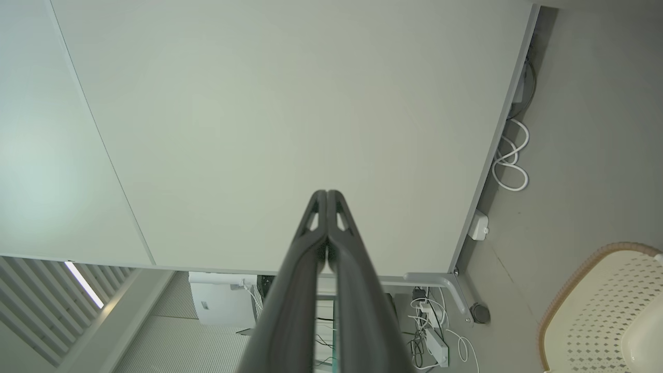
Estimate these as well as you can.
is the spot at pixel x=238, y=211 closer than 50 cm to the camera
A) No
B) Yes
A

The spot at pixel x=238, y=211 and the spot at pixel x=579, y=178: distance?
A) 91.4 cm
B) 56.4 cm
A

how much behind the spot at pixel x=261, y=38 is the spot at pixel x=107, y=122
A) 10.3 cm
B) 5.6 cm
A

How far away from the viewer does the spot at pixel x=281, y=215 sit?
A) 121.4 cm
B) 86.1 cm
B

